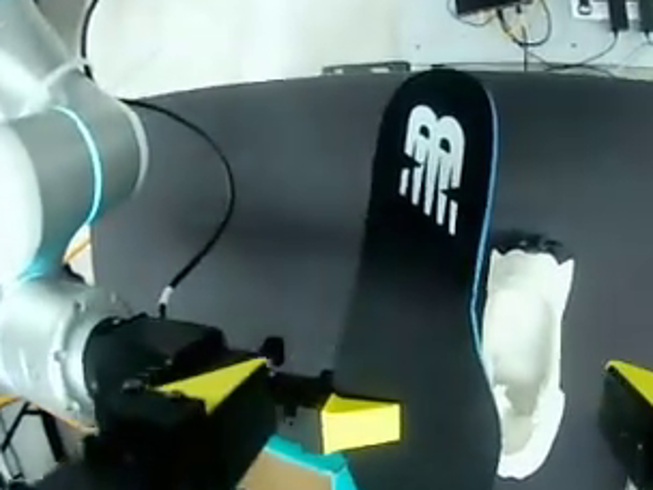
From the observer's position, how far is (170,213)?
2.358ft

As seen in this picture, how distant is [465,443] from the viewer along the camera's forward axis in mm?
209

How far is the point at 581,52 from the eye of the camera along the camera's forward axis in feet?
3.021

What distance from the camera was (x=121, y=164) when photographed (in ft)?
1.099

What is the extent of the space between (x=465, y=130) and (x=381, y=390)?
5.32 inches

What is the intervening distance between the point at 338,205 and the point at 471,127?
37.6 cm

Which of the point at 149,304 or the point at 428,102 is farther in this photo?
the point at 149,304

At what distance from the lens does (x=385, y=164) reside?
0.214 m

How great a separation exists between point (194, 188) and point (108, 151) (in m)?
0.369

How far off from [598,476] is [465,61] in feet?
3.332

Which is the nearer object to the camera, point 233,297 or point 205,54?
point 233,297

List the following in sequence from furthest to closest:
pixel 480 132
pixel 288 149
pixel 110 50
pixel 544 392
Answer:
pixel 110 50, pixel 288 149, pixel 544 392, pixel 480 132

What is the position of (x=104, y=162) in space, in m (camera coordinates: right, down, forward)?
(-0.174, -0.058, 0.314)

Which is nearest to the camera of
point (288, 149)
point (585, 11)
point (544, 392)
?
point (544, 392)

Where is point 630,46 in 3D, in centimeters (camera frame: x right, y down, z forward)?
(72.8, -49.3, 85.1)

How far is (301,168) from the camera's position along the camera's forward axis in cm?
58.6

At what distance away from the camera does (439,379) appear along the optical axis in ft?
0.686

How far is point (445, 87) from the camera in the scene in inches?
7.94

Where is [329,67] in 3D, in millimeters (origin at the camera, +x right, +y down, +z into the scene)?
(-6, -561, 1374)

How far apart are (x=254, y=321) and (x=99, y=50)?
2.014 metres

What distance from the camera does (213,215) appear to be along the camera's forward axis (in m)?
0.672

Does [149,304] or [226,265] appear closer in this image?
[226,265]

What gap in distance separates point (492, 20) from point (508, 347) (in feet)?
3.118
